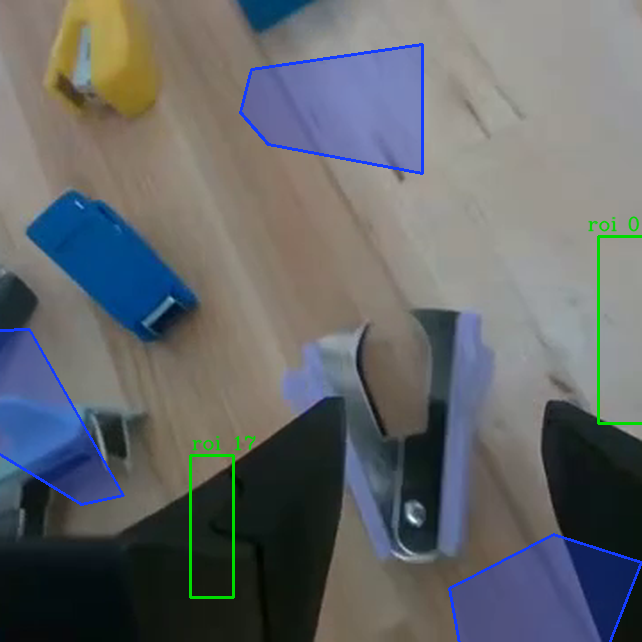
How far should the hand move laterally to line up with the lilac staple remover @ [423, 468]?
0.4 centimeters left
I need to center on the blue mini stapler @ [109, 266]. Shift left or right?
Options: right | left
left
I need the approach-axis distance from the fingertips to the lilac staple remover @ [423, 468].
1.1 centimeters
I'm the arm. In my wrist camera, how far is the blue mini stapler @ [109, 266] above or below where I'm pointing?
1.9 centimeters up
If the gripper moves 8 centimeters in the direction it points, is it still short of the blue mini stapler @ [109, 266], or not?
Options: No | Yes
No
